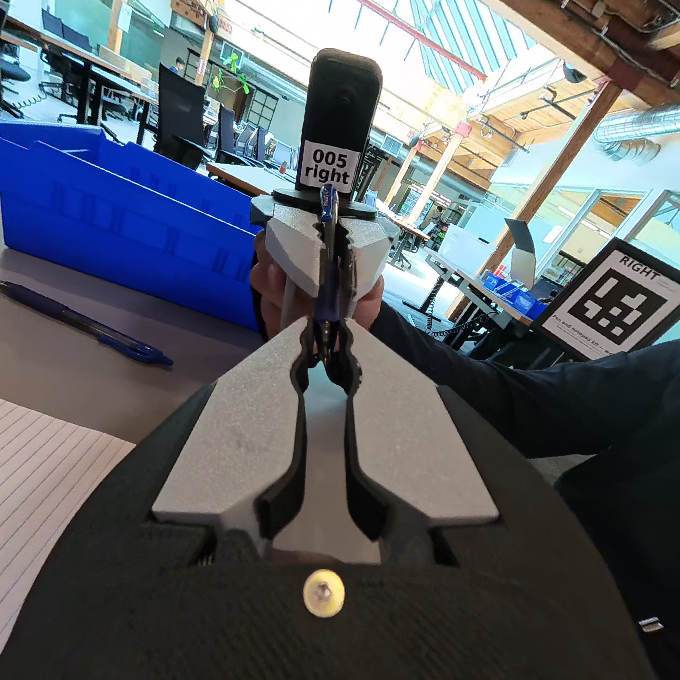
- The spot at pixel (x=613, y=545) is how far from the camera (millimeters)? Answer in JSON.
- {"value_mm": 344}
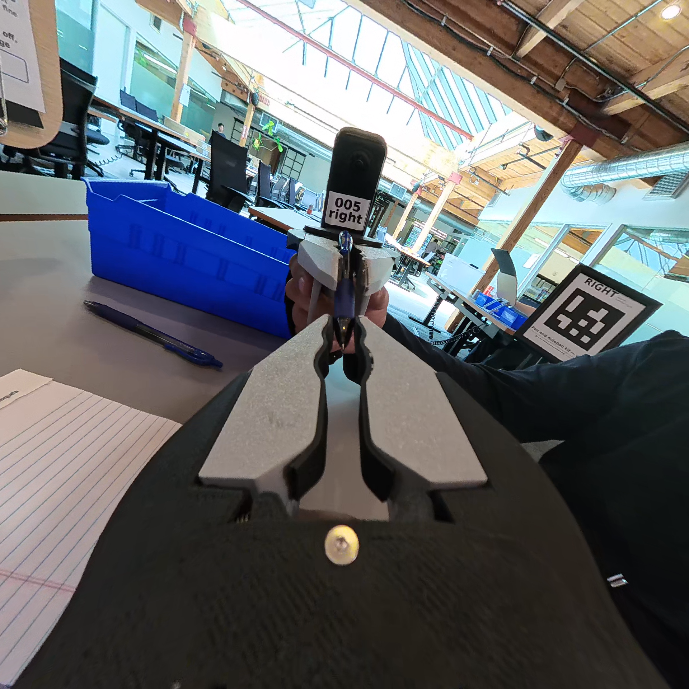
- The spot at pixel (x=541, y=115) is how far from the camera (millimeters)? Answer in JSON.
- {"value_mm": 3529}
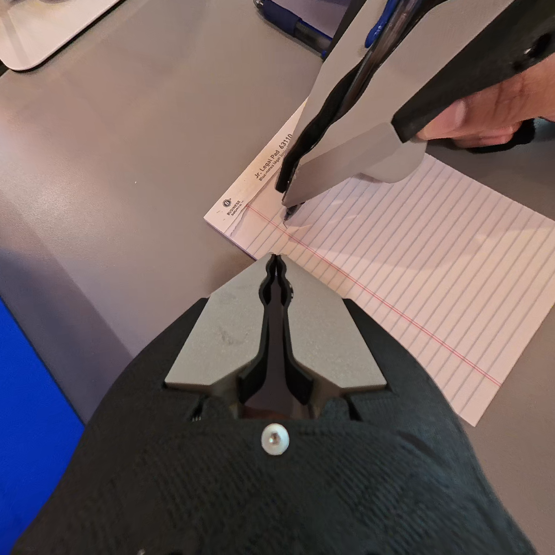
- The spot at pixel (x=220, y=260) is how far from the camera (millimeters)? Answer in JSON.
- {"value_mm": 164}
